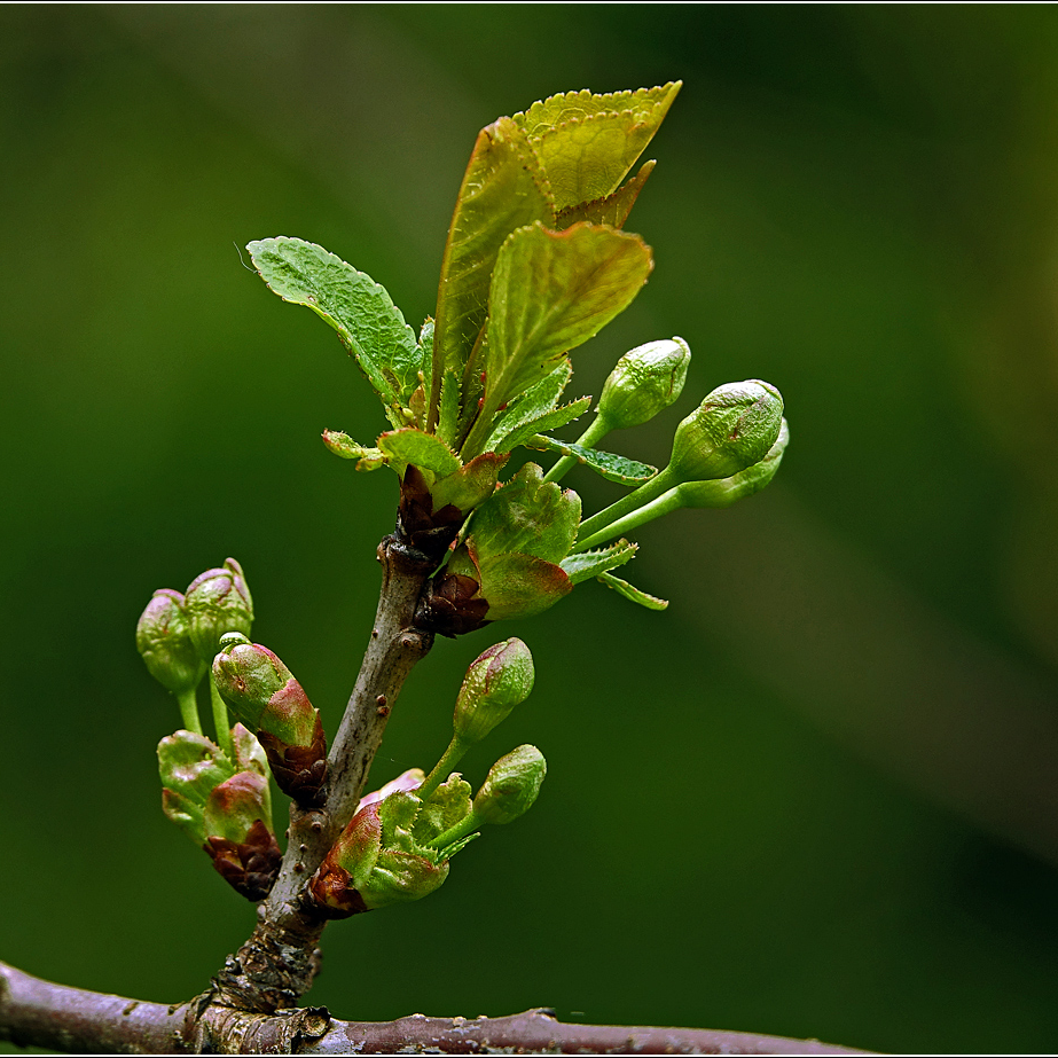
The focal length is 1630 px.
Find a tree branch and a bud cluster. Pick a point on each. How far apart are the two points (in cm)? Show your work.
Tree branch: at (347, 778), depth ~ 9.5 cm
Bud cluster: at (436, 804), depth ~ 9.2 cm
Offset across the image ~ 0.5 cm
Depth offset = 9.5 - 9.2 = 0.3 cm
Total distance = sqrt(offset across the image**2 + depth offset**2) = sqrt(0.5**2 + 0.3**2) = 0.6 cm
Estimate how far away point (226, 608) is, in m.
0.10
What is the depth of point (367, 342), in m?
0.09
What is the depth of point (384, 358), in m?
0.09
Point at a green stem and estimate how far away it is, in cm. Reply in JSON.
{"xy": [635, 519], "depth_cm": 9.1}
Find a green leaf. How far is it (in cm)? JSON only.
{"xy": [484, 234], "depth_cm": 8.2}
